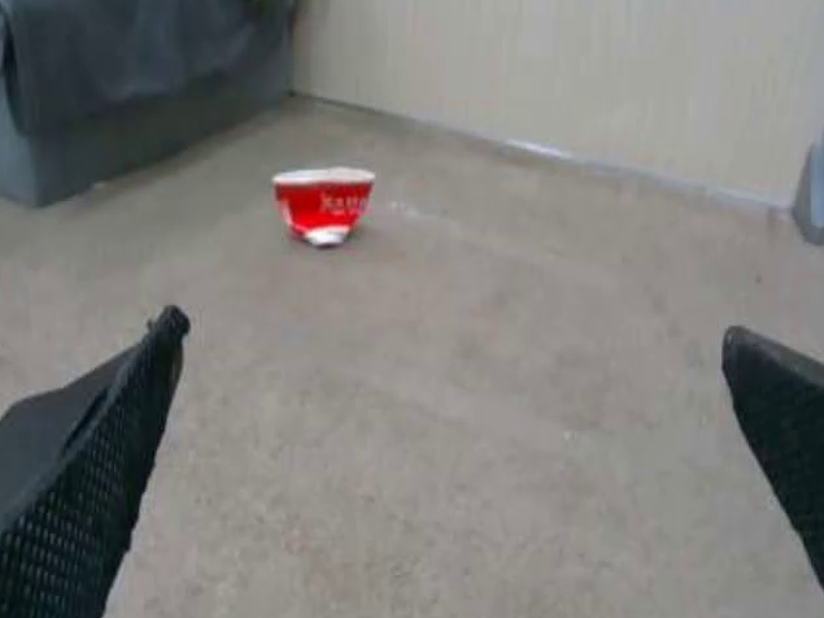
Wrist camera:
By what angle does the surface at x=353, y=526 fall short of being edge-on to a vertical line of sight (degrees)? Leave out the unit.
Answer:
90
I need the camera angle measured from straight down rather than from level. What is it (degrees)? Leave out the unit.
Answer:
65
